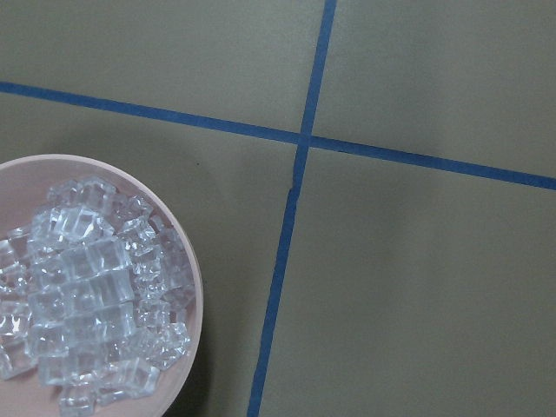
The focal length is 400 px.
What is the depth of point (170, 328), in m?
0.305
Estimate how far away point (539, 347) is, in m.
0.342
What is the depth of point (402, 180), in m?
0.353
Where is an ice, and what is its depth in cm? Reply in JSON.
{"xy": [16, 362], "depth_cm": 31.1}
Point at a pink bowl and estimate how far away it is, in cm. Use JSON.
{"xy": [26, 177], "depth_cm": 28.5}
